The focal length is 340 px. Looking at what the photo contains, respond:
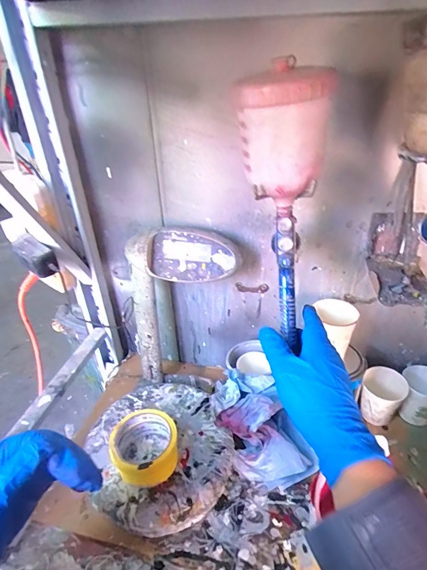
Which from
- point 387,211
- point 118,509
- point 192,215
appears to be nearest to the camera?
point 118,509

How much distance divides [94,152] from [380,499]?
1.837ft

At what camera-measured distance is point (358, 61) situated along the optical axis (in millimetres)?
403

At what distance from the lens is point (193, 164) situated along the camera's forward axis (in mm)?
528

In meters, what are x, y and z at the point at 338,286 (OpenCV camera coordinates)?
(0.210, 0.002, 0.578)

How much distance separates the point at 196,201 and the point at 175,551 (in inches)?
19.78

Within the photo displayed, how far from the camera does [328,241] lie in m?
0.539

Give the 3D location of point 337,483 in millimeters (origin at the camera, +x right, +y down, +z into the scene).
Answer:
(93, 150, 260)

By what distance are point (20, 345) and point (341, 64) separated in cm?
234.5

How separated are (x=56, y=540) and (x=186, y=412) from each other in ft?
0.810

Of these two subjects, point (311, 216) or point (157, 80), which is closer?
point (157, 80)

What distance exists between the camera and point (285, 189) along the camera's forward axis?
373mm

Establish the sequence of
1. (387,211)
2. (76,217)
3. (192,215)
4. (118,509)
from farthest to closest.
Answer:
1. (76,217)
2. (192,215)
3. (387,211)
4. (118,509)

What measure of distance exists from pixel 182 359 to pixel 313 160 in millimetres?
528

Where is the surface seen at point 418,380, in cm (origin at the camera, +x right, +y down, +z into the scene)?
(34.8, 16.3, 58.2)

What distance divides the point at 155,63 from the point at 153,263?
10.83 inches

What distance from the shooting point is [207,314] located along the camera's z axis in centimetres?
67.5

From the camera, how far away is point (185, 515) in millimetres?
452

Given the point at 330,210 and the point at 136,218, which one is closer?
the point at 330,210

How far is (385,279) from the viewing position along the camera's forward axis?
47.4 centimetres

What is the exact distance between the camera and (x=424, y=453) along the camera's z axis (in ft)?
1.847

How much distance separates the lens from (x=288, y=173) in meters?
0.356
